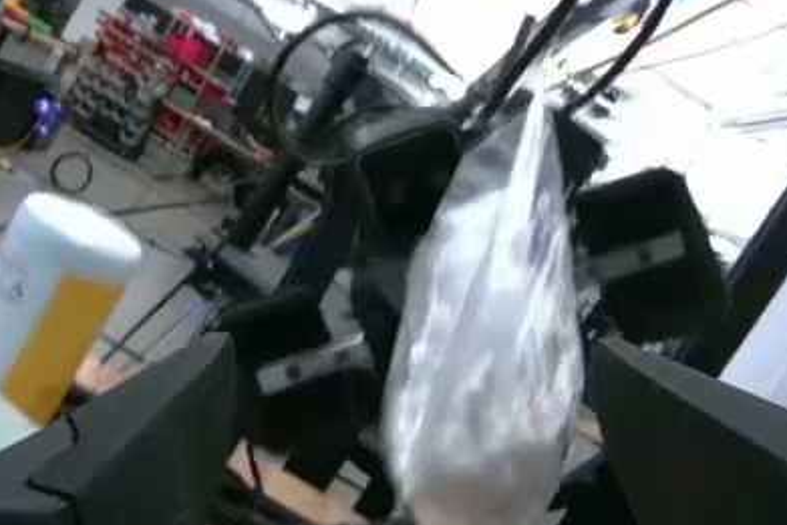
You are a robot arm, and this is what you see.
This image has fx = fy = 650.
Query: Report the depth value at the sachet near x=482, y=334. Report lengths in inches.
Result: 5.0 inches
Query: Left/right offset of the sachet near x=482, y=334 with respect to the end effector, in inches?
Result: right: 0.6 inches
